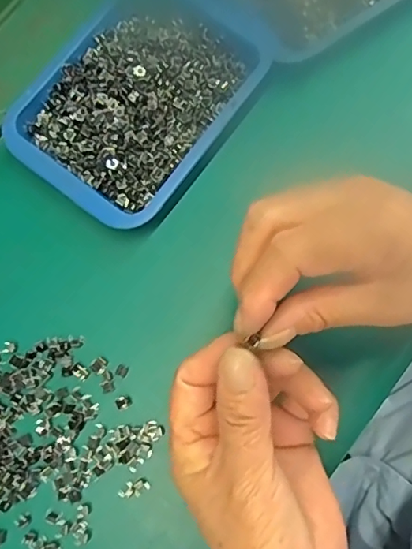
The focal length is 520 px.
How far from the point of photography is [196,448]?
0.228 metres

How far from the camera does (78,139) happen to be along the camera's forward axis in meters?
0.333

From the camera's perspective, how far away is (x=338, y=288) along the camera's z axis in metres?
0.212

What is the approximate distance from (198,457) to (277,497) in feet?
0.127

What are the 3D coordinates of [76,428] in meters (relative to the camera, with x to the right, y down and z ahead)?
(-0.077, 0.093, 0.313)

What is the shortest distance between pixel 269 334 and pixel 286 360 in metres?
0.018

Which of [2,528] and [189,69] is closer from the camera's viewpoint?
[2,528]

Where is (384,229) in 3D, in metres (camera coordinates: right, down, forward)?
(0.069, -0.017, 0.194)

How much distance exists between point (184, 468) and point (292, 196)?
127mm

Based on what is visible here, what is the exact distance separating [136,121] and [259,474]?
0.741 ft

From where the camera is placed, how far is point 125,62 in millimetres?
342

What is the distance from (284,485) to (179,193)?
18.7cm

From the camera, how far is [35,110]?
34.5 cm

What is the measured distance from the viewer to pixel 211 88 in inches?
13.19

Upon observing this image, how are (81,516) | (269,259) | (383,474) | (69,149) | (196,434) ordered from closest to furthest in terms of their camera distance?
1. (269,259)
2. (196,434)
3. (81,516)
4. (69,149)
5. (383,474)

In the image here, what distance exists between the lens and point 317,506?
0.234 metres

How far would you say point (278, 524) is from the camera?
0.205 m

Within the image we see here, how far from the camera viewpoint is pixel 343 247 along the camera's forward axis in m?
0.194

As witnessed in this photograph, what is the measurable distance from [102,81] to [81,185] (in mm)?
72

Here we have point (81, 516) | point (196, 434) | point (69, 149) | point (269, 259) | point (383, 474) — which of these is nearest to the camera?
point (269, 259)

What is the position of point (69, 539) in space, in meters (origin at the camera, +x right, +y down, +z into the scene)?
(-0.078, 0.153, 0.301)

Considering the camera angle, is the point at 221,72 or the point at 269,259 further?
the point at 221,72

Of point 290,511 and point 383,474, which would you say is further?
point 383,474
